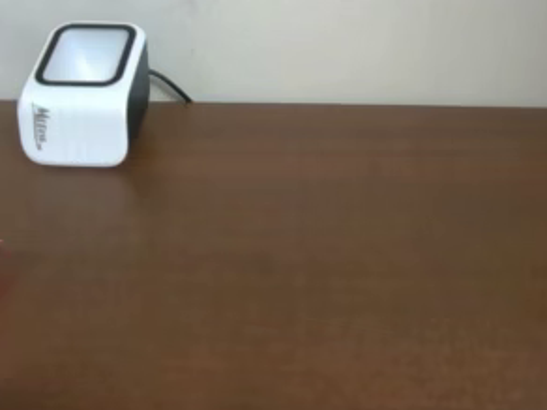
From the look of it, pixel x=113, y=197 is 47.0 cm from the camera.
From the look of it, pixel x=53, y=266 is 39.7 cm from the camera.
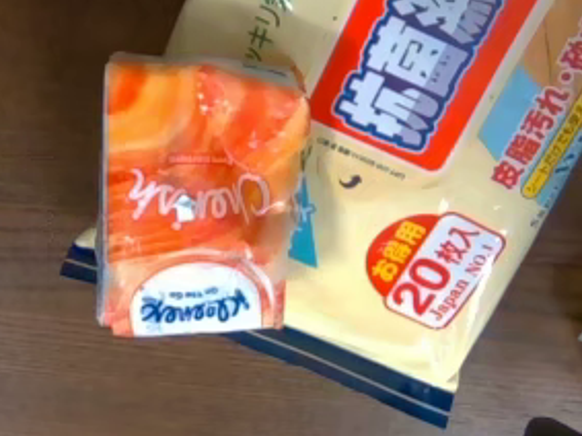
From the look of it, pixel x=515, y=282 is 24.1 cm from the camera.
From the look of it, pixel x=29, y=373 is 23.2 cm from the camera.
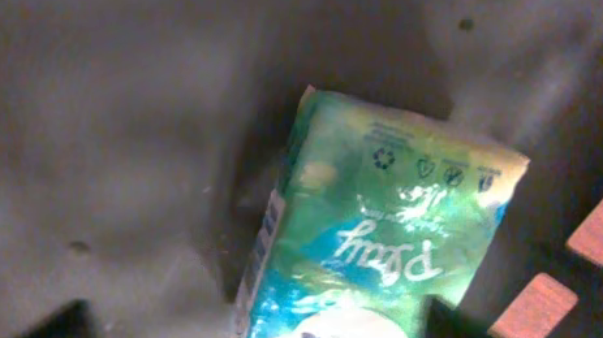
From the look of it, pixel x=308, y=319 is 10.1 cm from the camera.
From the look of it, pixel x=255, y=203 is 11.9 cm from the camera.
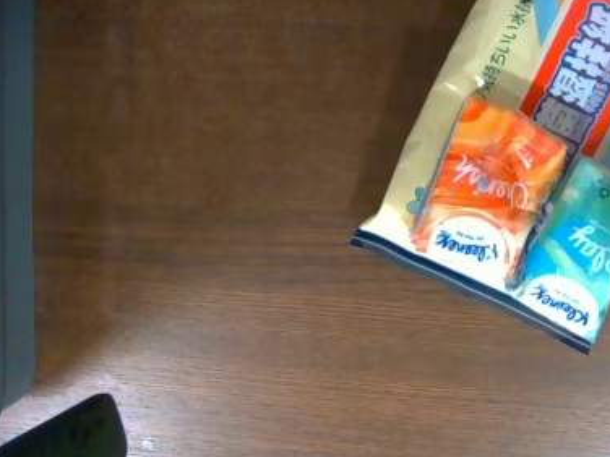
From the look of it, pixel x=532, y=57 is 23.8 cm from the camera.
From the look of it, pixel x=549, y=75 is 23.7 cm from the camera.
